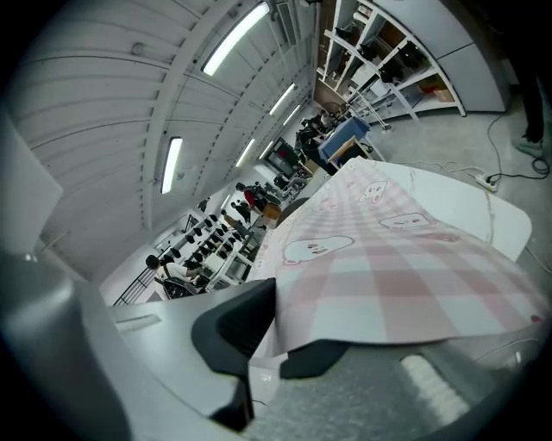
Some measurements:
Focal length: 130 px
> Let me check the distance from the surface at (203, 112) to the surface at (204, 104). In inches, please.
Somewhere around 7.0 in.
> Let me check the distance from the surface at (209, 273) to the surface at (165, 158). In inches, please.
Somewhere around 93.6 in.
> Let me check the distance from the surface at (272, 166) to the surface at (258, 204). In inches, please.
Somewhere around 118.7 in.
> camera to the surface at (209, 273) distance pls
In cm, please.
Depth: 214.4 cm.
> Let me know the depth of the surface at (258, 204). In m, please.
Somewhere near 3.190 m.
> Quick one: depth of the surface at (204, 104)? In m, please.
Estimated at 1.815 m.
